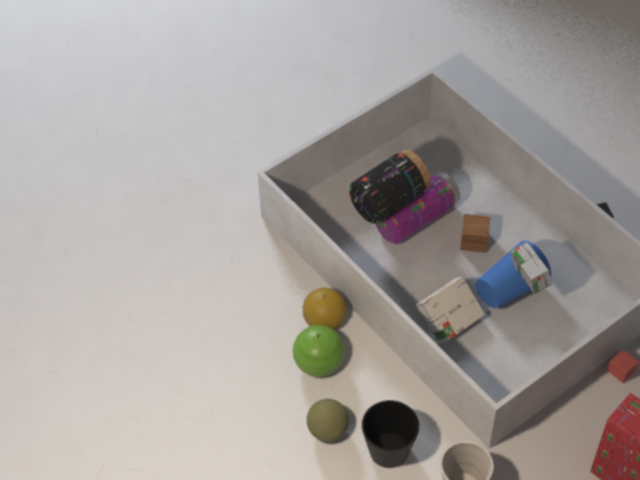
The distance between the camera and the jar located at (x=421, y=209) comes out to 2.19 metres.
The cube located at (x=623, y=366) is at a depth of 2.02 metres.
The box located at (x=531, y=268) sits 2.03 metres from the camera.
Measured in 3D, the distance from the cube located at (x=623, y=366) to point (x=391, y=288) is 0.41 metres.
From where the picture was taken, point (x=7, y=315) is about 2.14 metres away.
